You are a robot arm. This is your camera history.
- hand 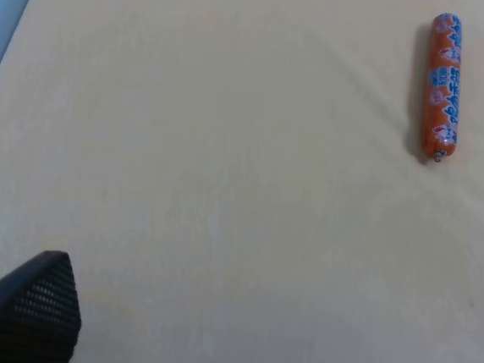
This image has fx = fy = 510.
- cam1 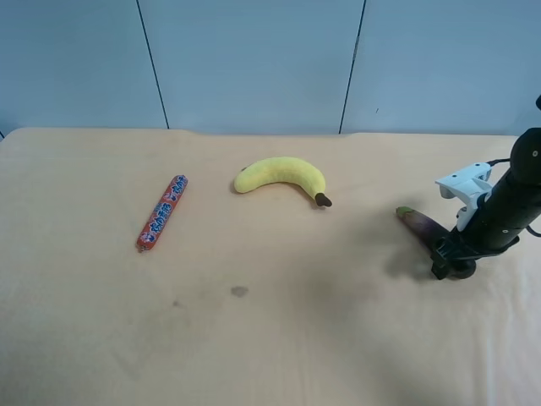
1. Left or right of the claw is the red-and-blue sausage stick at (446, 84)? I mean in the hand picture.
right
